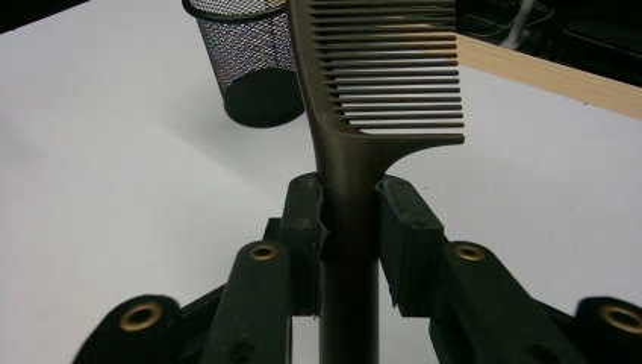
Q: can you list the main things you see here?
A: a comb, a mesh container, gripper fingers, a white surface
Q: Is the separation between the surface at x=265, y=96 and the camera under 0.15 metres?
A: No.
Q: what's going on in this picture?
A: a black gripper is holding a dark comb by its handle above a white surface, with a black mesh container behind it.
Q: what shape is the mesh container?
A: round, like a cup
